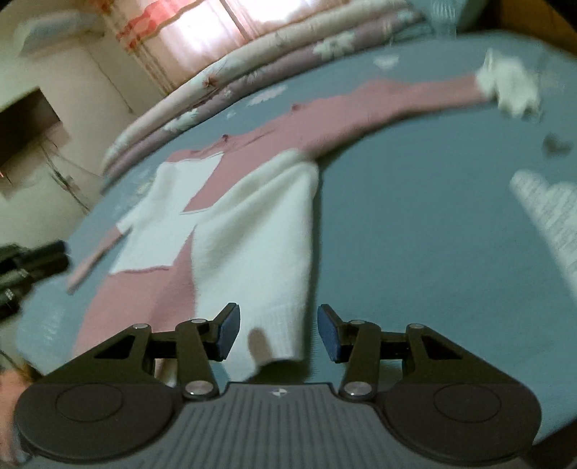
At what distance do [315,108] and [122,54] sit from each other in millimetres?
2780

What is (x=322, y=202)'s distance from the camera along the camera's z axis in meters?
0.255

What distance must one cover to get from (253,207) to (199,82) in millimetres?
989

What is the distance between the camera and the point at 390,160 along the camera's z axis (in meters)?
0.250

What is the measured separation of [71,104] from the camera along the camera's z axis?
5.057 feet

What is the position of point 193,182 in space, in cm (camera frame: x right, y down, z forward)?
(-15.3, -11.6, 44.4)

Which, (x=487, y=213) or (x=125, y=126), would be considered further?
(x=125, y=126)

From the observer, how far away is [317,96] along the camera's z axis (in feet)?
1.705

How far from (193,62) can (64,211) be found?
1767mm

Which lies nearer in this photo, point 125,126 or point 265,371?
point 265,371

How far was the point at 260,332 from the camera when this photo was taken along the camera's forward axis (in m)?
0.153

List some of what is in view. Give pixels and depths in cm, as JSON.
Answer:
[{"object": "blue bed sheet", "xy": [414, 216], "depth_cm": 19.0}]

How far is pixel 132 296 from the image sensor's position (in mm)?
304

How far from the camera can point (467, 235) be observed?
0.156 metres

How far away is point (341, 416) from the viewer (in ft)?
0.154

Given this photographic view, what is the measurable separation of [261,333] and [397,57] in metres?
0.730

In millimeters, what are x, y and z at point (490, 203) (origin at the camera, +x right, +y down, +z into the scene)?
(162, -35, 160)

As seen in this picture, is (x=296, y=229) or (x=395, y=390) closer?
(x=395, y=390)
